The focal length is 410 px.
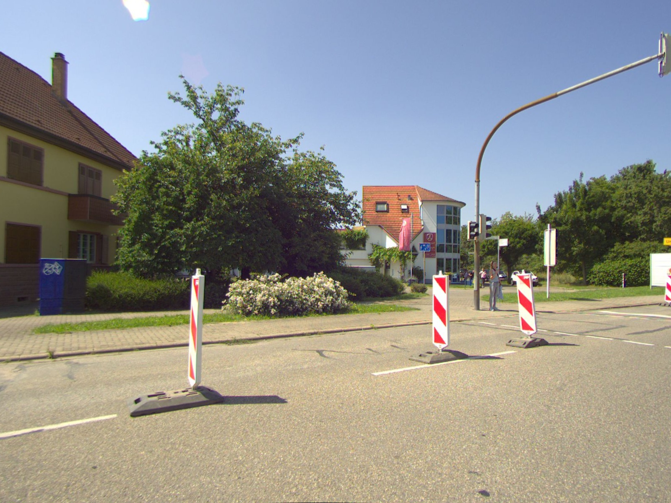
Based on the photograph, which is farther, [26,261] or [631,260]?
[631,260]

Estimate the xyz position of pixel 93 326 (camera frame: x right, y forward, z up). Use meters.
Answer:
(-4.96, 8.27, -1.48)

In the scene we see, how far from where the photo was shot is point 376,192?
4551 cm

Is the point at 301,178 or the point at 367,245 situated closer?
the point at 301,178

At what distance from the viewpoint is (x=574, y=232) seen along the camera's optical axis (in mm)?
38189

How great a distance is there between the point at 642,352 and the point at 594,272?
35188 millimetres

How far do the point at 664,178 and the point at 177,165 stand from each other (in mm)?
45530

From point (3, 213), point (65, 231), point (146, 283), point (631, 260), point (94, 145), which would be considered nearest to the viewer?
point (146, 283)

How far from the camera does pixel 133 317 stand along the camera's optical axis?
9625 mm

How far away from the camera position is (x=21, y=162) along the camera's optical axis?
15.9 metres

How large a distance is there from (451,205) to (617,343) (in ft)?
122

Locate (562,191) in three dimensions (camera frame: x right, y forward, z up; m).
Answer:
(21.13, 39.39, 5.37)

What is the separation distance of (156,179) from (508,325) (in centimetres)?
1276

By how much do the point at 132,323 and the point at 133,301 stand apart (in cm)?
447

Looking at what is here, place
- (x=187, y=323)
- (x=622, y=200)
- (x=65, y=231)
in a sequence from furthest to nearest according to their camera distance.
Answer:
(x=622, y=200) → (x=65, y=231) → (x=187, y=323)

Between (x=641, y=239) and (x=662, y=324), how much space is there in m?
31.1

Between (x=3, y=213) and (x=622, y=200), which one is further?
(x=622, y=200)

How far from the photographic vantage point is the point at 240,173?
16423 mm

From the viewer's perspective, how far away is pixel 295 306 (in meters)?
11.7

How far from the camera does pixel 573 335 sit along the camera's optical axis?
8349 millimetres

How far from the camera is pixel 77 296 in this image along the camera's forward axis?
39.7 ft

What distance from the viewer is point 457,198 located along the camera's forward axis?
140 ft

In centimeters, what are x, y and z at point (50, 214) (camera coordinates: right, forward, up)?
(-1234, 1745, 154)
